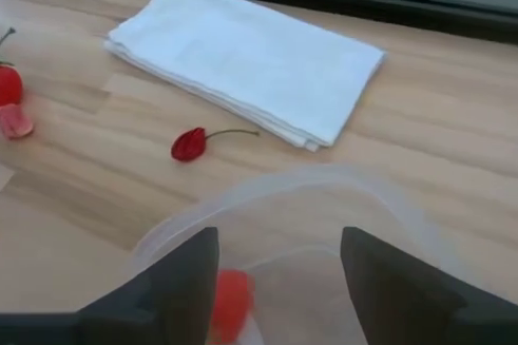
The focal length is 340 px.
Would you need to slide right to line up with the green stem seen at (253, 133)?
no
How deep is the green stem seen at (253, 133) relative to the fingertips, in the gripper's pointing direction? In cm, please. Just the number.
16.7
